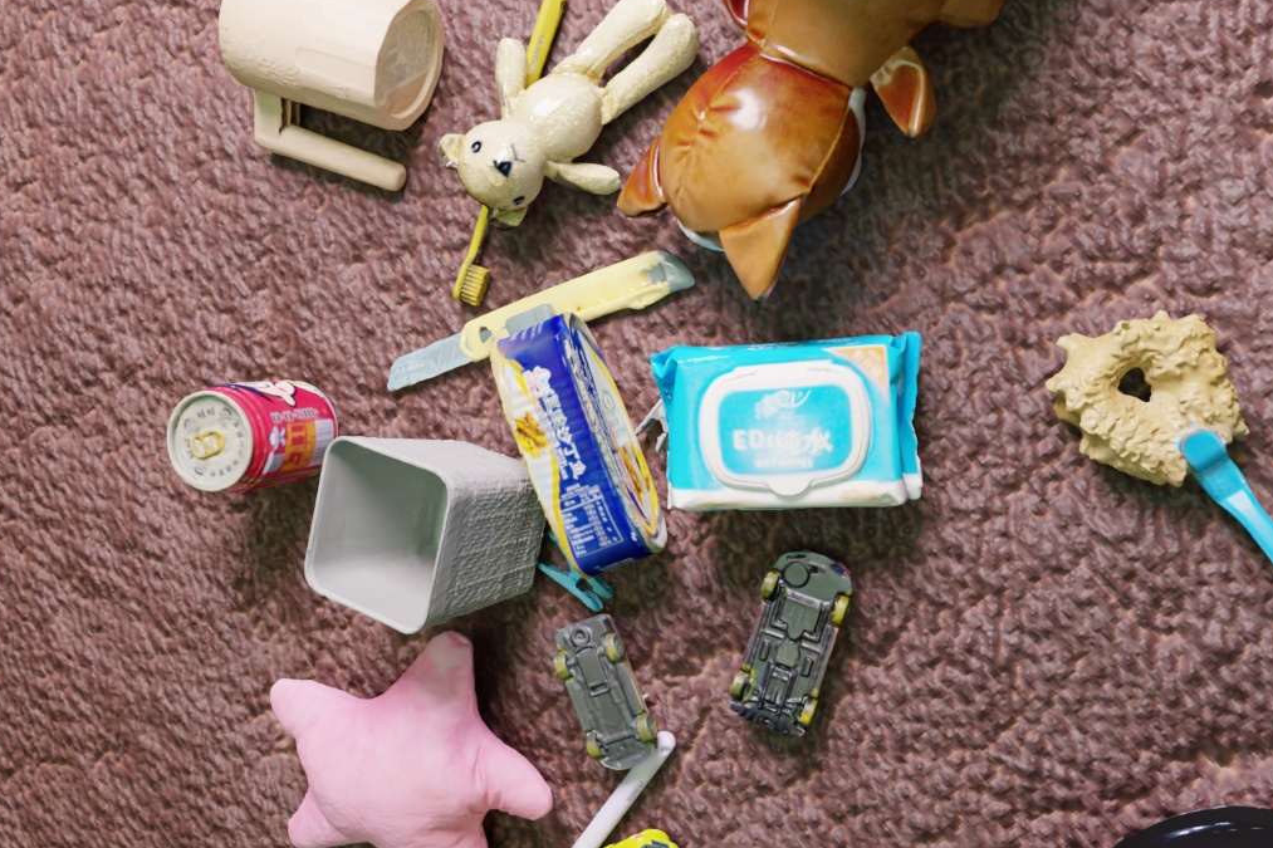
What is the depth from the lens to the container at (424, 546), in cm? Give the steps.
Opposite edges: (309, 531), (544, 531)
Actual size across the view ≈ 13.5 cm
Size in the image = 544 − 309 = 235 px
Focal length ≈ 1150 px
Distance = focal length × actual size ÷ size in the image = 1150 × 13.5 ÷ 235 = 66.1 cm
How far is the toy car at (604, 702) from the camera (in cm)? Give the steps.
Opposite edges: (575, 622), (633, 767)
Actual size across the view ≈ 9.3 cm
Size in the image = √((633 − 575)² + (767 − 622)²) = 156 px
Distance = focal length × actual size ÷ size in the image = 1150 × 9.3 ÷ 156 = 68.6 cm
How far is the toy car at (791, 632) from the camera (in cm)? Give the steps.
Opposite edges: (819, 553), (762, 725)
Actual size across the view ≈ 10.1 cm
Size in the image = √((819 − 762)² + (725 − 553)²) = 181 px
Distance = focal length × actual size ÷ size in the image = 1150 × 10.1 ÷ 181 = 64.2 cm
